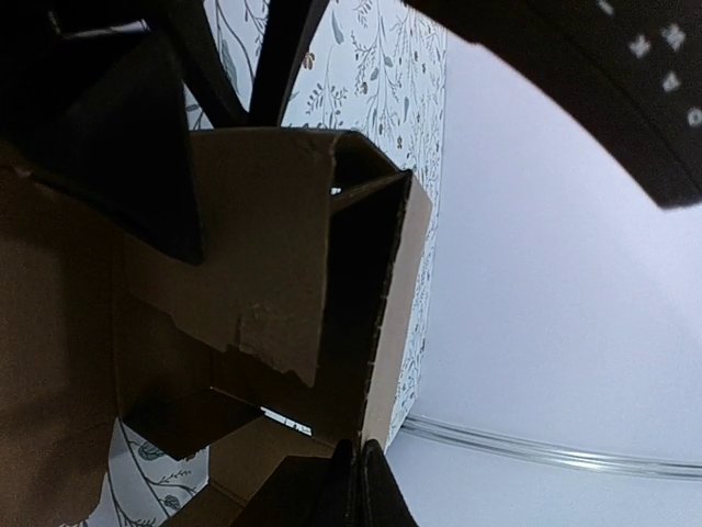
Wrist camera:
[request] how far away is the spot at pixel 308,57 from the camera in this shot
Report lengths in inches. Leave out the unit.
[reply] 8.6
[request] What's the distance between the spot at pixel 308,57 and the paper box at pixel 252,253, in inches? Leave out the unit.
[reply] 7.3
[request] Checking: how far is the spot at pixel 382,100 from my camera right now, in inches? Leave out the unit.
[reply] 13.3
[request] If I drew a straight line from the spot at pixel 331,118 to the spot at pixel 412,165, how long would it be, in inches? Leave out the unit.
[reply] 8.5
